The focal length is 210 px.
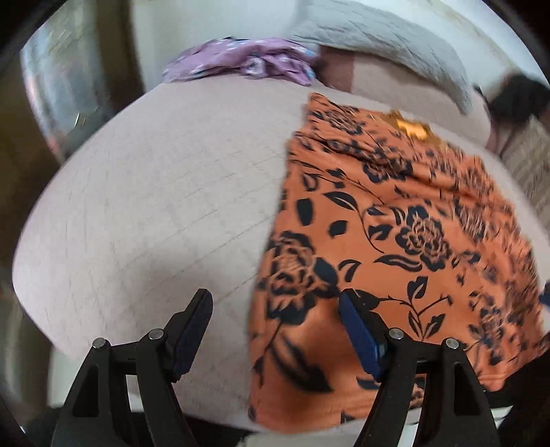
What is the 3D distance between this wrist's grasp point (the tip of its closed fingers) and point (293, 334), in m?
0.032

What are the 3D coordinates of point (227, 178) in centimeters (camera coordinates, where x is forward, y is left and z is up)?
(21.3, 4.9, 5.9)

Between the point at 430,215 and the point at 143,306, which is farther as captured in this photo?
the point at 430,215

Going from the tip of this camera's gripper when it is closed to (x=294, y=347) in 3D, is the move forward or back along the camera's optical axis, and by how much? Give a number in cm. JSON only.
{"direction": "back", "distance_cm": 2.6}

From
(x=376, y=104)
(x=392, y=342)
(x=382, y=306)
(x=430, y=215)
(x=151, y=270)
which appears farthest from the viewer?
(x=376, y=104)

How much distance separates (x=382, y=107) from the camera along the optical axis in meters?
0.432

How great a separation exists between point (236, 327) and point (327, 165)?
184mm

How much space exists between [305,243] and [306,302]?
4.9 centimetres

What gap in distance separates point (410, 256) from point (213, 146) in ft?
0.848

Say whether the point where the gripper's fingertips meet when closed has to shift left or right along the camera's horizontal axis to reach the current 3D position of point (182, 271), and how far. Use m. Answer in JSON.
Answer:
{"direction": "left", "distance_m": 0.072}

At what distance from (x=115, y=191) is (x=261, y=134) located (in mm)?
208

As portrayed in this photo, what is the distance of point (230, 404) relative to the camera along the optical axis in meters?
0.100

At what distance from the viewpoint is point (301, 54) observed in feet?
1.268

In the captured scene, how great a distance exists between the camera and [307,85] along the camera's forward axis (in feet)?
1.422

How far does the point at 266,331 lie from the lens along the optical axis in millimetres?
114

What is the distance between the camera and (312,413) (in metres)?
0.087

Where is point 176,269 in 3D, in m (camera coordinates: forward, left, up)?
(0.153, 0.077, -0.028)

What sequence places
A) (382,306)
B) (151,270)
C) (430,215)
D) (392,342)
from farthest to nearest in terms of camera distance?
(430,215), (151,270), (382,306), (392,342)

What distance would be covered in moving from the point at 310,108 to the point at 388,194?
18.0 cm

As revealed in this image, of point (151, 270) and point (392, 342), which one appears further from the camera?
point (151, 270)

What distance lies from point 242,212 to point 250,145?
0.115 meters

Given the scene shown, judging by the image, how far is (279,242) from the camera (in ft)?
0.504

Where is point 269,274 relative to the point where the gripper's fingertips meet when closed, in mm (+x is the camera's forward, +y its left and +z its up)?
(9, 3, 8)

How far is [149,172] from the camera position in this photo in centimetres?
22.0

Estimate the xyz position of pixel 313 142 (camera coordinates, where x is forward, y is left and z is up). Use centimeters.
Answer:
(22.6, -4.6, 10.8)

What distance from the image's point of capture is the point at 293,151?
22.3cm
